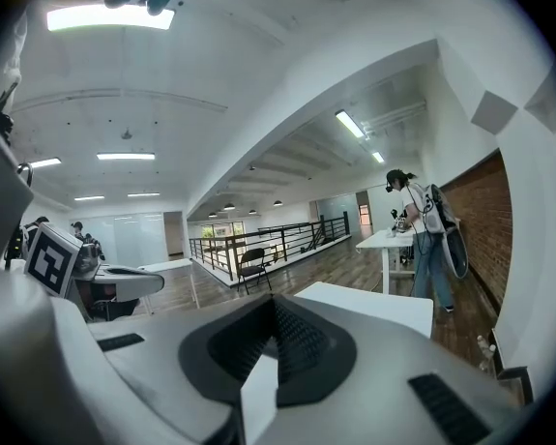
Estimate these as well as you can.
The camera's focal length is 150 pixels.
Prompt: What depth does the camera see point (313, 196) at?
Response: The estimated depth of point (313, 196) from the camera is 3.88 m.

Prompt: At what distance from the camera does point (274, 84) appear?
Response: The estimated depth of point (274, 84) from the camera is 1.13 m.

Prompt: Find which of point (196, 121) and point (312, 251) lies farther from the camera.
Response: Looking at point (196, 121) and point (312, 251), the one further back is point (312, 251).

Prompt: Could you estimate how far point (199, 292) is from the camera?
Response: In camera coordinates, point (199, 292) has a depth of 2.12 m.

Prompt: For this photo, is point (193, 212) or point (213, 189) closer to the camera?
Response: For point (193, 212) versus point (213, 189), closer to the camera is point (213, 189).

